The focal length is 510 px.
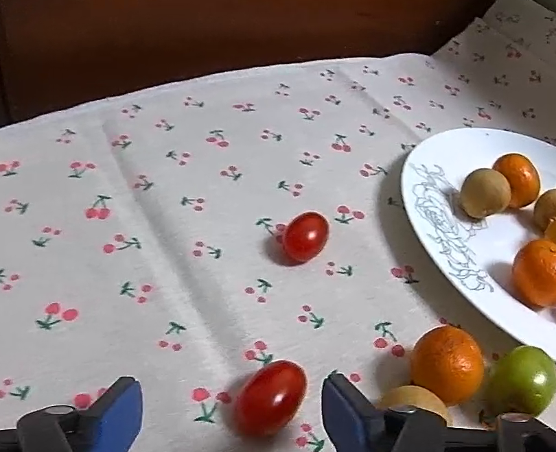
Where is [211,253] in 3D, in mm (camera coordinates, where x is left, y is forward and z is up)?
(31, 236, -13)

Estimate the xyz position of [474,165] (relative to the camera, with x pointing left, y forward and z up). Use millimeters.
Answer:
(-128, 315, 40)

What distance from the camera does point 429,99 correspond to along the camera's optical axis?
1.280 feet

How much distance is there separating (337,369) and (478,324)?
0.077 meters

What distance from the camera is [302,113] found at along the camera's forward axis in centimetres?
33.9

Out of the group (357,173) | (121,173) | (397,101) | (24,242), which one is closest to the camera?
(24,242)

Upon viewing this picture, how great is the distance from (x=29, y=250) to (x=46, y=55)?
0.601 feet

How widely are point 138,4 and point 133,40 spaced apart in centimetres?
2.9

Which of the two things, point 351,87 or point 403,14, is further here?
point 403,14

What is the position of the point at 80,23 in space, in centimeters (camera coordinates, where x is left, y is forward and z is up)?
(13.8, 32.7, 14.7)

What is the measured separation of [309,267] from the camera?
0.783 feet

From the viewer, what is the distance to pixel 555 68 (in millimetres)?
383

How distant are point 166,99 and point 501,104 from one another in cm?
28.2

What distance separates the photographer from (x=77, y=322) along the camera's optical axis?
198 millimetres

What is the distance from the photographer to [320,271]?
23.8 cm

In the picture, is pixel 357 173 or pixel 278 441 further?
pixel 357 173

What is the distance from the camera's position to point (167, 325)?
203 millimetres

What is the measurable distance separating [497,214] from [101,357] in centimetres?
23.1

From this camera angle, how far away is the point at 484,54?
431 mm

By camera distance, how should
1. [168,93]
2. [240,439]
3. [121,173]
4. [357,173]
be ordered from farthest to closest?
[168,93]
[357,173]
[121,173]
[240,439]

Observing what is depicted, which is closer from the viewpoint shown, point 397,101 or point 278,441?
point 278,441

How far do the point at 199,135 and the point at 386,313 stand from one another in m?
0.155

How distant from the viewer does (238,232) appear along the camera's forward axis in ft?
0.815
